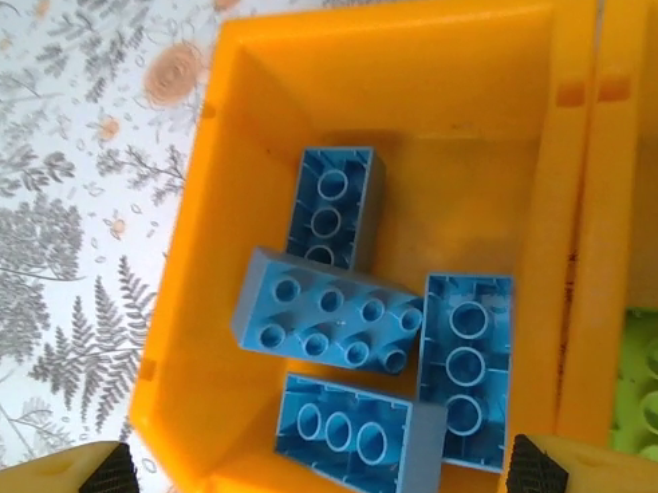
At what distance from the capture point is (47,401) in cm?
28.1

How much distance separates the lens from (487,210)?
20.9 centimetres

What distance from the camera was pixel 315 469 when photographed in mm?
177

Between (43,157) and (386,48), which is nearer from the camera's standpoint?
(386,48)

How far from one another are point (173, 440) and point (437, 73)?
0.150m

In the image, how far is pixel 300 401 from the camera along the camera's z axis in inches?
7.94

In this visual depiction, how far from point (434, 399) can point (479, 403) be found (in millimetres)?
17

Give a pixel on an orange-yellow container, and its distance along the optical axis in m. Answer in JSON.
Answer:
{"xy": [185, 277], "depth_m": 0.168}

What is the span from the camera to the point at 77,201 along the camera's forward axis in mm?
311

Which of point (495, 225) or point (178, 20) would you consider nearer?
point (495, 225)

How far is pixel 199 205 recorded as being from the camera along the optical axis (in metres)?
0.171

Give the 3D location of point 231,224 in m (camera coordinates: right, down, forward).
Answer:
(-0.035, -0.008, 0.185)

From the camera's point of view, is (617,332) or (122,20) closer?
(617,332)

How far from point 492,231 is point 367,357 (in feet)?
0.237

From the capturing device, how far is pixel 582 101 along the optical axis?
0.130 meters

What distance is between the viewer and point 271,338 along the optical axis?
0.170 metres

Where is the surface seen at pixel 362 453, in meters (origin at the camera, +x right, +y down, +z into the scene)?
(0.011, 0.066, 0.165)

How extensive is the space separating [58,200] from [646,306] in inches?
12.32
